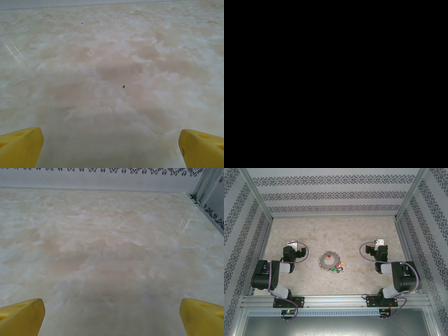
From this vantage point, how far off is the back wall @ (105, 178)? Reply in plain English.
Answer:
The camera is 40.5 cm from the back wall @ (105, 178).
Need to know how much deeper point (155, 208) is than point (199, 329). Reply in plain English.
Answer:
Around 26.5 cm deeper.
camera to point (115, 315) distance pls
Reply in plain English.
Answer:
About 16.5 cm.
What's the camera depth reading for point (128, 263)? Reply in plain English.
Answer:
22.0 cm, roughly.
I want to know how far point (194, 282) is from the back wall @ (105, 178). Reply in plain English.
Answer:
I'd say 36.3 cm.
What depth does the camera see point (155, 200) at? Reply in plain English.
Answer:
Roughly 36.6 cm.
